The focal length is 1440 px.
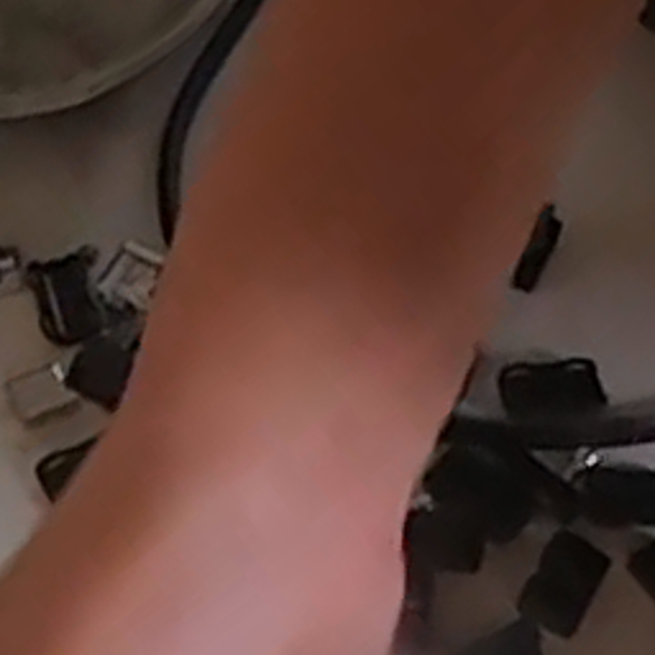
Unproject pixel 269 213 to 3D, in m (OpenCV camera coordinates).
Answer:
(-0.010, -0.019, 0.235)

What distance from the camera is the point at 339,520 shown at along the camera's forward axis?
0.228 m

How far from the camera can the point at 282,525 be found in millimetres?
217

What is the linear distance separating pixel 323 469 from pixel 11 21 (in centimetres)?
38.7

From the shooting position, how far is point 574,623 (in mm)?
434

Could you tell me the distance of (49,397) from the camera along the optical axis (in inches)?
17.92

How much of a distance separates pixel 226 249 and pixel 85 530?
5.2 centimetres

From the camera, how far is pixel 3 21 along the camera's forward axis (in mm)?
560

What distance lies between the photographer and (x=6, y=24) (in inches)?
22.04

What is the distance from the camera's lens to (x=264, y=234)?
0.234 meters

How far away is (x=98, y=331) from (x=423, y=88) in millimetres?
235

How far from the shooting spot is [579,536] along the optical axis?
452mm

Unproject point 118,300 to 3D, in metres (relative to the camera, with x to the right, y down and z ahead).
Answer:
(-0.070, -0.009, 0.479)

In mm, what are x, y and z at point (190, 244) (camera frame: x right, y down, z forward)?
(-23, -14, 239)

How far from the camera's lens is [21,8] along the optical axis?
56.4 centimetres
